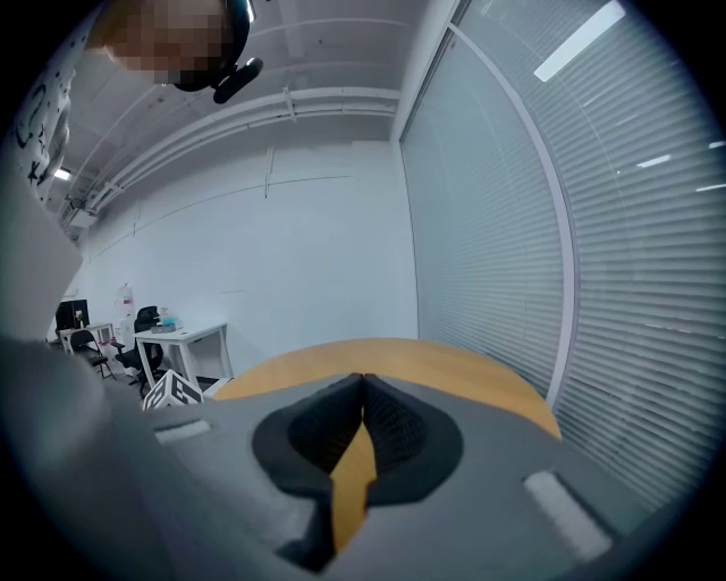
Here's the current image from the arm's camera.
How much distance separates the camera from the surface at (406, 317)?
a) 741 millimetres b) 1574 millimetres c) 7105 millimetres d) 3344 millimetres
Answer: b) 1574 millimetres
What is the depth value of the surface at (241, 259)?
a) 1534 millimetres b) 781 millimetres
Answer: a) 1534 millimetres
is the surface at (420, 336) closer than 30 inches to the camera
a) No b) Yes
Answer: a) No
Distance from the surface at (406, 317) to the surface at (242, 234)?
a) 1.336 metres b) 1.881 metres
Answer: b) 1.881 metres
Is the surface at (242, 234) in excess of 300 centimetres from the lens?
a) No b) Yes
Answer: a) No
